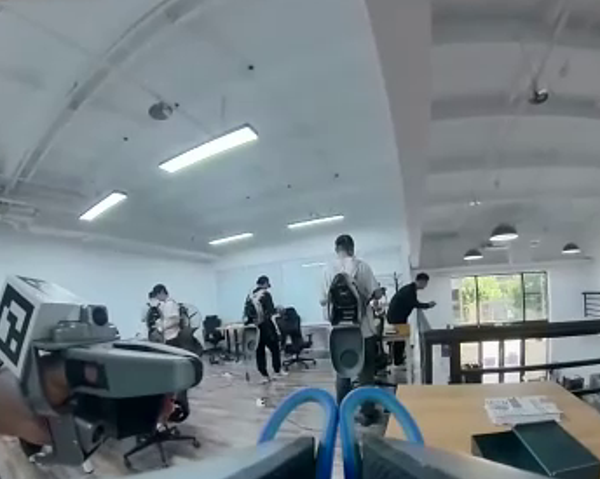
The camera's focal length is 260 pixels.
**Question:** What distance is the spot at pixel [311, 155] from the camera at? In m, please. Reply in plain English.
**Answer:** About 4.44m from the camera.

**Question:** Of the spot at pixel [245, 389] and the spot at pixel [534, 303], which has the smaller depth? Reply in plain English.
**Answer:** Looks like the spot at pixel [245, 389].

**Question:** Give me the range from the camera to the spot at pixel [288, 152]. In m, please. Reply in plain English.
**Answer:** That's 4.32m.

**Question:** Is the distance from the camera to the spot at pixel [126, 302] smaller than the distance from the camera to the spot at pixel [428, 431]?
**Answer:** No.

